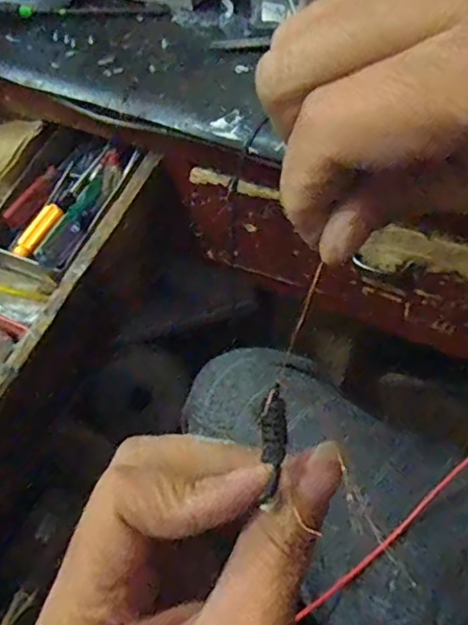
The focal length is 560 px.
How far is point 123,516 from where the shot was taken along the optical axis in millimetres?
156

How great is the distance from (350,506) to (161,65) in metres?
0.412

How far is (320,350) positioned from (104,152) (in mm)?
310

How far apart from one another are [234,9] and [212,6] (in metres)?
0.024

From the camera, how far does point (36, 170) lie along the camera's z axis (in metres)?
0.569

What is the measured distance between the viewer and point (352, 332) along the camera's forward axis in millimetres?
435

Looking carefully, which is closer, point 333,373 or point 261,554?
point 261,554

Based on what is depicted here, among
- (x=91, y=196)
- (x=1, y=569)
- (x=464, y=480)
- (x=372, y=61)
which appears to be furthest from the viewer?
(x=91, y=196)

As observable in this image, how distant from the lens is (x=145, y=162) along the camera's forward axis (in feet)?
1.737

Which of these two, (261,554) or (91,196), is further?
(91,196)

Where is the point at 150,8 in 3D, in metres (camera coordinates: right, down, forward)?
(-0.092, -0.338, 0.589)

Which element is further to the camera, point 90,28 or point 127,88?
point 90,28

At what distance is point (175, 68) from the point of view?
505 millimetres

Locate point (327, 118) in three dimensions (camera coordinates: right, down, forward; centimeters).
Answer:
(2.1, -4.3, 11.9)

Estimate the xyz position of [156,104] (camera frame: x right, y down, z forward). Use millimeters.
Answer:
(-69, -186, 482)

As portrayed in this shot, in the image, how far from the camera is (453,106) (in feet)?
0.350

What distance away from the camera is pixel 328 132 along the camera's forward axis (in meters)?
0.119

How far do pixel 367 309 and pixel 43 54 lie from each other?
0.404 metres

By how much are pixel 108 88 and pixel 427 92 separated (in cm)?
44.6

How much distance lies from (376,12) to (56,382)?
43.0cm

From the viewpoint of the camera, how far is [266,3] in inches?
21.97

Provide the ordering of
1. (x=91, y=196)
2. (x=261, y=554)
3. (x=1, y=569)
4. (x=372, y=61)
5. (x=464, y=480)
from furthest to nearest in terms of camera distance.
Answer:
(x=91, y=196), (x=1, y=569), (x=464, y=480), (x=261, y=554), (x=372, y=61)

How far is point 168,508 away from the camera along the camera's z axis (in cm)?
15.7
